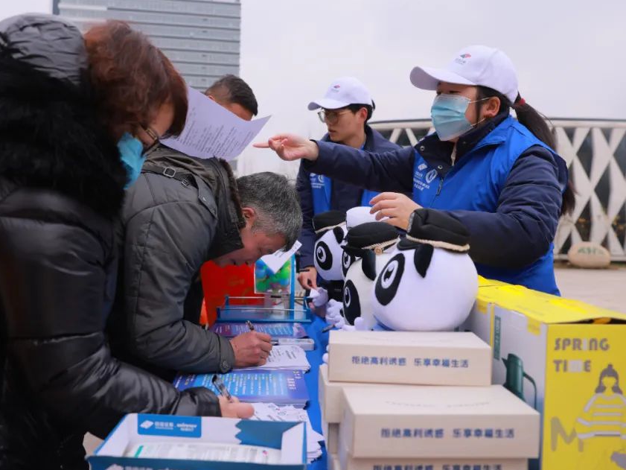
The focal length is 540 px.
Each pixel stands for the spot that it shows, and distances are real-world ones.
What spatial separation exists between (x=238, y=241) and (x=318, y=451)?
76 centimetres

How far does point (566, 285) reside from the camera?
10875mm

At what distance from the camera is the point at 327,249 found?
2.25 metres

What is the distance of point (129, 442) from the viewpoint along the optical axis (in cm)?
86

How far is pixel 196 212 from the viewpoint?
1389 millimetres

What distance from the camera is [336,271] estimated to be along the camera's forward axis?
225 centimetres

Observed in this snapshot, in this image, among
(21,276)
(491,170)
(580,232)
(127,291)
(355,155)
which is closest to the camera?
(21,276)

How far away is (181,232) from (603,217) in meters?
16.1

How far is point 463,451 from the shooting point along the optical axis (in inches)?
33.3

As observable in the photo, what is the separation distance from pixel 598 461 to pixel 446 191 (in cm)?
105

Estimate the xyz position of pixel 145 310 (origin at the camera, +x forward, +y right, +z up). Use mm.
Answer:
(1307, -413, -186)

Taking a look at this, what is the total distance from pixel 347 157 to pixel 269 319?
740 mm

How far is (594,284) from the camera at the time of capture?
1127 centimetres

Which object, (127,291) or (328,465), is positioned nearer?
(328,465)

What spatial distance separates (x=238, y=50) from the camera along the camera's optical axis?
8398 millimetres

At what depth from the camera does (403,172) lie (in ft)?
7.69

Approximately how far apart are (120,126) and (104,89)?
7 cm

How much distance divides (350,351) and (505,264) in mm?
708

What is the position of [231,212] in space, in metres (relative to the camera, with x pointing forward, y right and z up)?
(1.61, -0.25, 0.07)

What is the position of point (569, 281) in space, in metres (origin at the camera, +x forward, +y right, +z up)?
(11.72, 5.37, -0.97)

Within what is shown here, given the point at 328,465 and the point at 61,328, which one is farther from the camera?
the point at 328,465

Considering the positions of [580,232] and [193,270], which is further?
[580,232]

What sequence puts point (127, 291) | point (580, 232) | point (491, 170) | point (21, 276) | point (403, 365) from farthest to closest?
point (580, 232) > point (491, 170) > point (127, 291) > point (403, 365) > point (21, 276)
